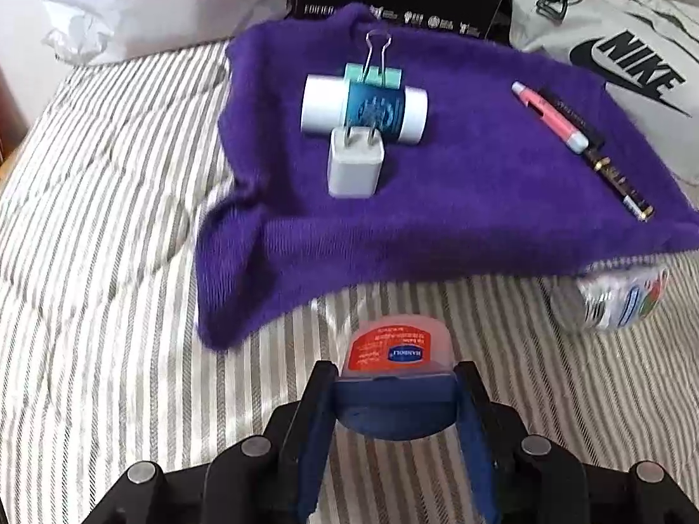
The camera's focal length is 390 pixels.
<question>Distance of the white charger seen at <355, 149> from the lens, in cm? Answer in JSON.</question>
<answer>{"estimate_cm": 20}</answer>
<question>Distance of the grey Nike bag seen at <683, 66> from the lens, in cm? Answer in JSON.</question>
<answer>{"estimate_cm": 27}</answer>
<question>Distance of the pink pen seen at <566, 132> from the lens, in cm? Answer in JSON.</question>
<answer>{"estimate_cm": 29}</answer>
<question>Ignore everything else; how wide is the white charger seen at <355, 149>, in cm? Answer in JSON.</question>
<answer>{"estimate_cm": 3}</answer>
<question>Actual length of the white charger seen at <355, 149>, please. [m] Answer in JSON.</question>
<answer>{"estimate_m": 0.04}</answer>
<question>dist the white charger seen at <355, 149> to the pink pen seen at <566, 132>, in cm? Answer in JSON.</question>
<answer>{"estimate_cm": 20}</answer>
